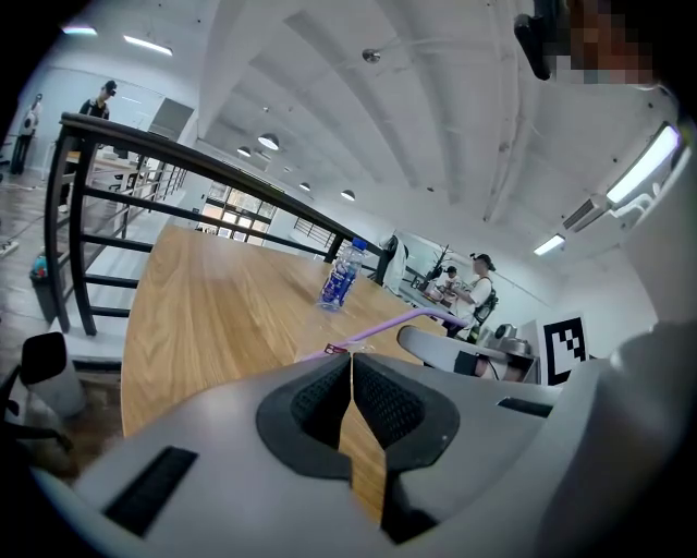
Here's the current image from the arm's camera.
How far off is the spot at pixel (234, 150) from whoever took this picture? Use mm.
4365 mm

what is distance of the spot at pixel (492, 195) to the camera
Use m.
2.870 m

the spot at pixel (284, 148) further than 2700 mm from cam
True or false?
true

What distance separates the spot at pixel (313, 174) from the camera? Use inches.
264.2 in

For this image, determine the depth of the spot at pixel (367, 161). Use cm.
471.7 cm

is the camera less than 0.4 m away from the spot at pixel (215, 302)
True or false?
true

